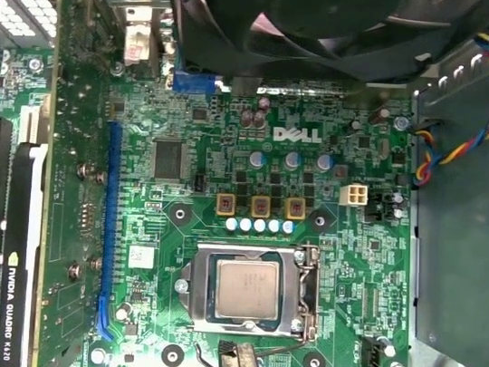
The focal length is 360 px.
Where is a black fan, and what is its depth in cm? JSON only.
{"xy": [384, 46], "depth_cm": 13.2}
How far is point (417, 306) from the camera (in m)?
0.20
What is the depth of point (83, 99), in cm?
14.7
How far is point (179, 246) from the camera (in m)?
0.19
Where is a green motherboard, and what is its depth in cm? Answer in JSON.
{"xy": [221, 170], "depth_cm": 19.5}
